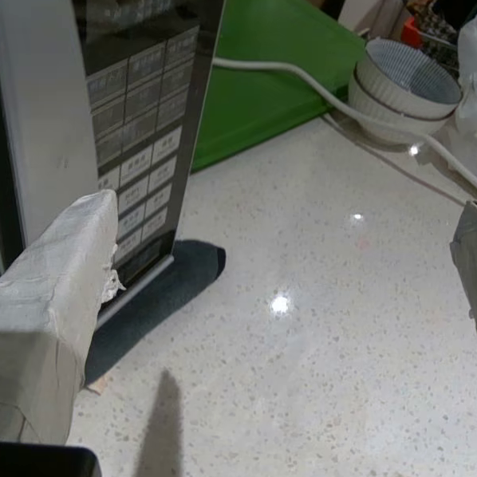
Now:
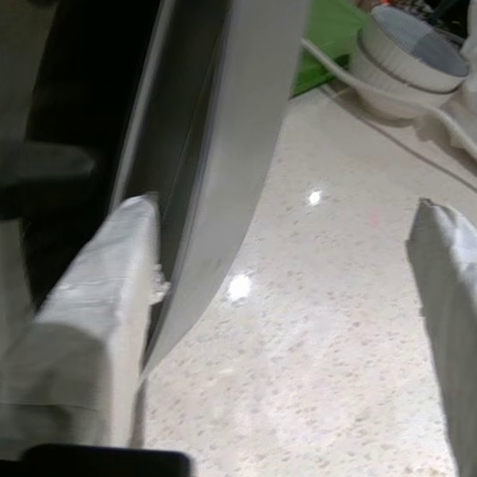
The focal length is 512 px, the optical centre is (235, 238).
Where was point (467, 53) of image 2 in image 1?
[463, 81]
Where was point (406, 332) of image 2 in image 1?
[385, 346]
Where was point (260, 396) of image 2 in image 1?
[238, 401]
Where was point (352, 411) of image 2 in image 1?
[323, 418]
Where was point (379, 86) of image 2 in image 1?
[373, 115]
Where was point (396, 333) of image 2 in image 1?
[374, 348]
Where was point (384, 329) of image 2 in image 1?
[363, 344]
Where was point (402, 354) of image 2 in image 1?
[378, 367]
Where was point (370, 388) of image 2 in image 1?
[343, 397]
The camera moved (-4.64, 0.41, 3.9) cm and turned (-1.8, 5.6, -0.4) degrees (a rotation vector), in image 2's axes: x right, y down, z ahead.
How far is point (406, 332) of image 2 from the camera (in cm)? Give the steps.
Same point in image 1: (385, 346)
Lens distortion: small
Corrected for the turn = (385, 346) rotated by (1.8, -5.6, 0.4) degrees = (331, 328)
Parallax in x = 331 - 406 = -75 px
Pixels from centre = 331 - 235 = 96 px
Depth = (focal length * move right - pixels from centre * move ahead) / parallax = (512 * (-4.64) - 96 * 3.9) / (-75) = (-2375.68 - 374.4) / (-75) = -2750.08 / (-75) = 36.7 cm
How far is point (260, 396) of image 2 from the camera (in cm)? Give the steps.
Same point in image 1: (238, 401)
Lens distortion: small
Corrected for the turn = (238, 401) rotated by (1.8, -5.6, 0.4) degrees = (187, 384)
Parallax in x = 187 - 260 = -73 px
Pixels from centre = 187 - 235 = -48 px
Depth = (focal length * move right - pixels from centre * move ahead) / parallax = (512 * (-4.64) - (-48) * 3.9) / (-73) = (-2375.68 - (-187.2)) / (-73) = -2188.48 / (-73) = 30.0 cm
